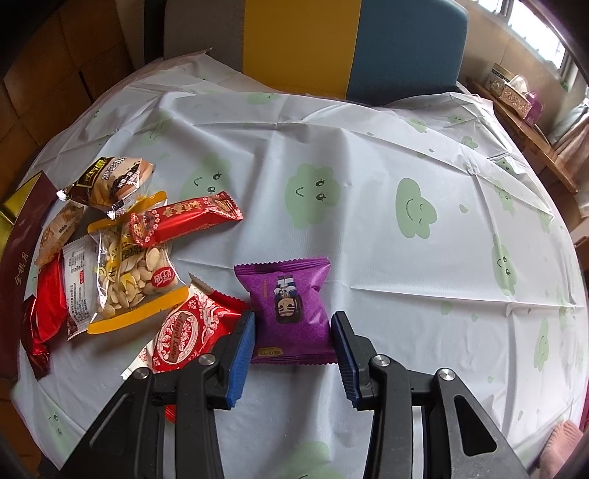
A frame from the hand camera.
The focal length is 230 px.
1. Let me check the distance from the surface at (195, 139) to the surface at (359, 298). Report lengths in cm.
21.8
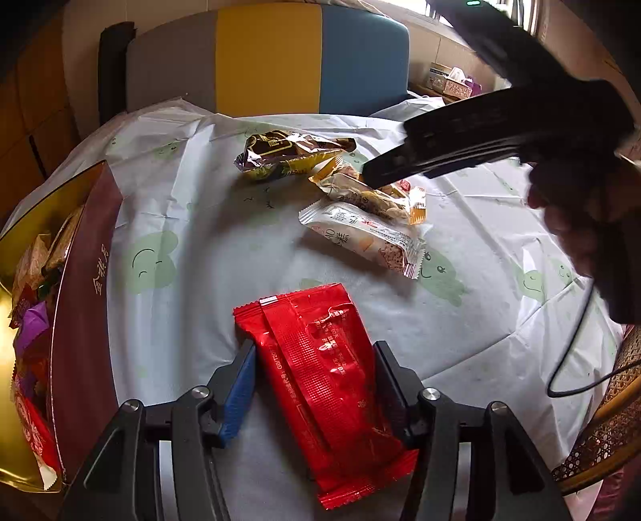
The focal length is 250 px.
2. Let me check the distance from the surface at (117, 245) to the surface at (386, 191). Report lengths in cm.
22.4
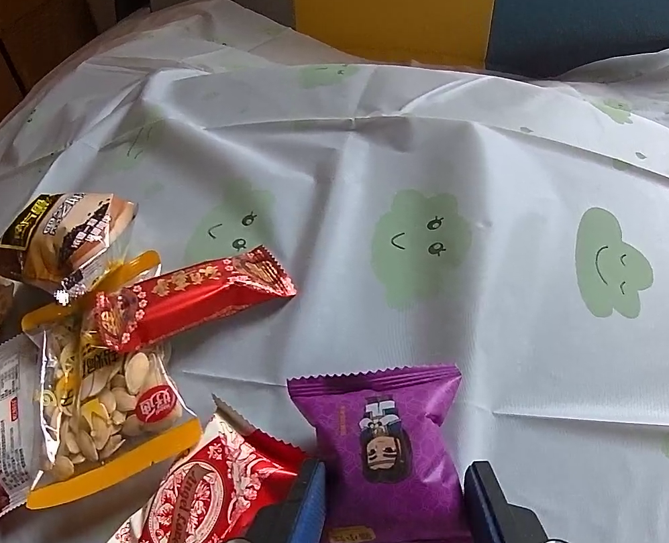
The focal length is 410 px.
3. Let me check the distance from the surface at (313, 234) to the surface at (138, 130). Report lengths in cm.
18.8
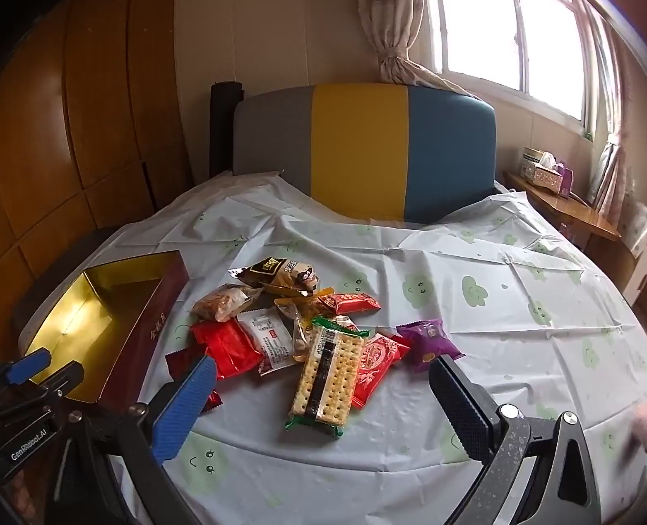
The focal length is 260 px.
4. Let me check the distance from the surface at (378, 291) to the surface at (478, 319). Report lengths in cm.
14.6
